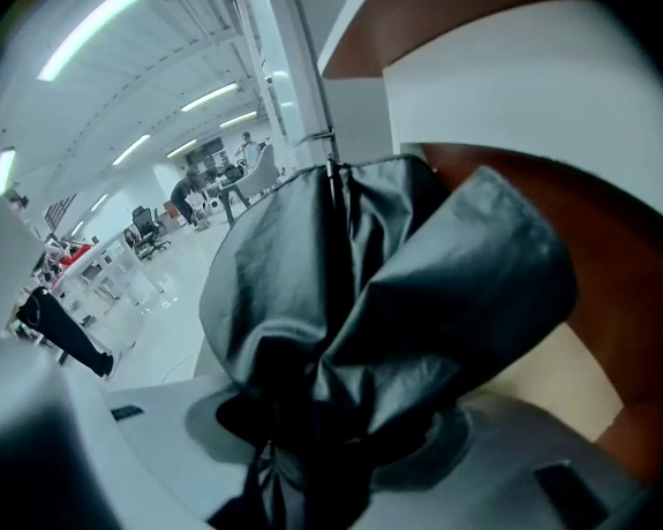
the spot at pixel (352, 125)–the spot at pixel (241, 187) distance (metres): 0.890
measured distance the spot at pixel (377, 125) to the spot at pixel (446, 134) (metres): 0.284
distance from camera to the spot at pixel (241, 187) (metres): 0.941
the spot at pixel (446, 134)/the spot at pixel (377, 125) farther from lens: spot at pixel (377, 125)
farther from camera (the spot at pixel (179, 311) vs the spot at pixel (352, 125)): spot at pixel (179, 311)
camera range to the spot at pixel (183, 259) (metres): 2.003
